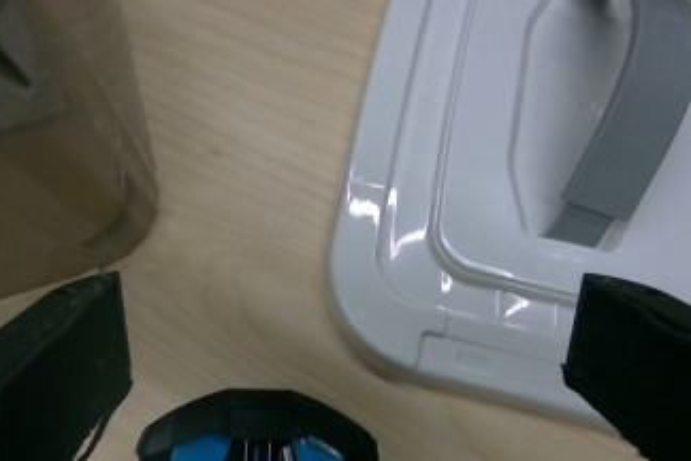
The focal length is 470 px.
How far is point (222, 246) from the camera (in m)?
0.18
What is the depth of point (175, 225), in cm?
18.9
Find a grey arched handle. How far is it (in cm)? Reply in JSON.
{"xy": [638, 126], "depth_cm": 15.0}
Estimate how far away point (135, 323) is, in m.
0.18
